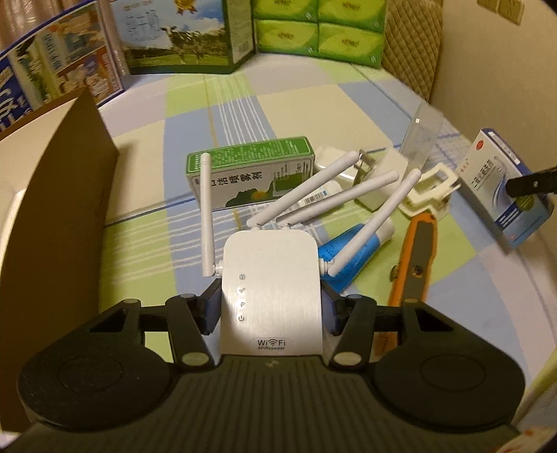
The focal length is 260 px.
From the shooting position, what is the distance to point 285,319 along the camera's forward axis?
125 millimetres

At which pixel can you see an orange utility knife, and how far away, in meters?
[414,261], 0.201 meters

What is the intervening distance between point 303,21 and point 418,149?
0.373m

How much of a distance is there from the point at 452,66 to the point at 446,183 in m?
0.770

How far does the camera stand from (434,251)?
8.15 inches

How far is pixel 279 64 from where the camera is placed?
0.439 metres

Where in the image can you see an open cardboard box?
[52, 194]

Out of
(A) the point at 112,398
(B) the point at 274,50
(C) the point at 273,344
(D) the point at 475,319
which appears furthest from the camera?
(B) the point at 274,50

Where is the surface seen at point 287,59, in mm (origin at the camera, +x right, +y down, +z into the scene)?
(19, -339, 453)

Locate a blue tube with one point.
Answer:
[355, 266]

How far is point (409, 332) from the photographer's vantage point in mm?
69

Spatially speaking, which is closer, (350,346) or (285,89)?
(350,346)

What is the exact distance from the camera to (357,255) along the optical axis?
0.202 meters

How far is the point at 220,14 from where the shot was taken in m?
0.315

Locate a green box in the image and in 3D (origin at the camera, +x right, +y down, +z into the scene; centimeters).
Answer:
(251, 171), at (-2.4, -4.8, 22.3)

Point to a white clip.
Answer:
(428, 194)

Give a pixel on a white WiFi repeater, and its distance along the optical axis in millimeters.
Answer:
(271, 289), 133 millimeters

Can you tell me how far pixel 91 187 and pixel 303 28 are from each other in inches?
18.46

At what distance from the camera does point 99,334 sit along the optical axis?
6.0cm

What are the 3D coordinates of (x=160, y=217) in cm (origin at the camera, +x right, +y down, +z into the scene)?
(-12.3, -0.9, 25.1)

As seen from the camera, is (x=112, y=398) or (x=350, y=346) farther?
(x=350, y=346)

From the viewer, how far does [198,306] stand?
0.102m

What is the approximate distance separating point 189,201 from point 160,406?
0.239m
